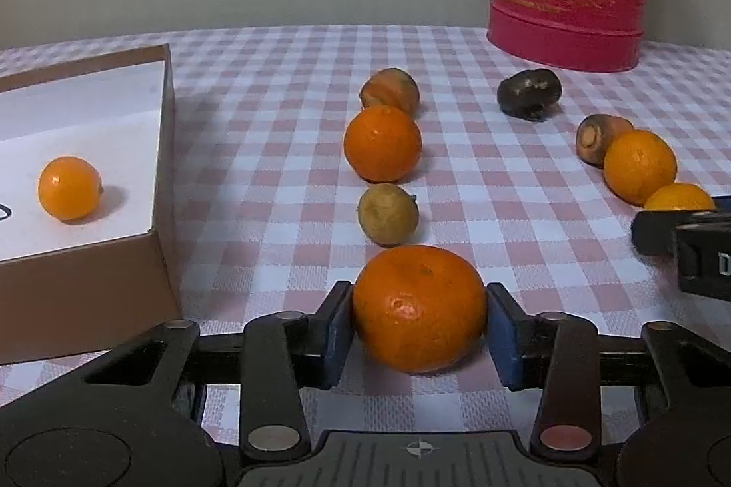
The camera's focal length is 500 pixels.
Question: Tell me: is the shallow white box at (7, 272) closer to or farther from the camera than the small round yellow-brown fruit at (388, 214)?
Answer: closer

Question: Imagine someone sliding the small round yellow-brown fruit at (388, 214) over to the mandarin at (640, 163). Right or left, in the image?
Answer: right

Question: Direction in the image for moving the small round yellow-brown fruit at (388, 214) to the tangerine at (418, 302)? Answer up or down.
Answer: down

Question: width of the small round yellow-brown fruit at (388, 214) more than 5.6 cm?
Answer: no

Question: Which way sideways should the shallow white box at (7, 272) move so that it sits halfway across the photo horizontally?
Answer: right

